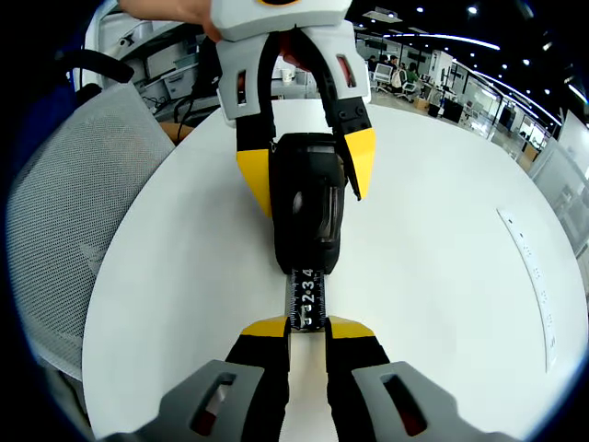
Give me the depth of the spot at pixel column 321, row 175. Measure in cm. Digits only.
10.6
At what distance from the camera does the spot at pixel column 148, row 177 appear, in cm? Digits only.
26.3
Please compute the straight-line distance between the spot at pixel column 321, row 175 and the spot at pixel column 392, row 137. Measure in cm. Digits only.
30.3
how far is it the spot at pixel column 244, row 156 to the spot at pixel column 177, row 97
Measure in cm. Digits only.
149.1
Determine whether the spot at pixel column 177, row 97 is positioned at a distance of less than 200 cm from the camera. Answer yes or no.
yes
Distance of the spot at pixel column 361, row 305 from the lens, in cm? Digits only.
13.2
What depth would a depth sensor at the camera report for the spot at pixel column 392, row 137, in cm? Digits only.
31.9
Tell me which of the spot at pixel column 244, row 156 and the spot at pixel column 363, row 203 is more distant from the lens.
spot at pixel column 363, row 203
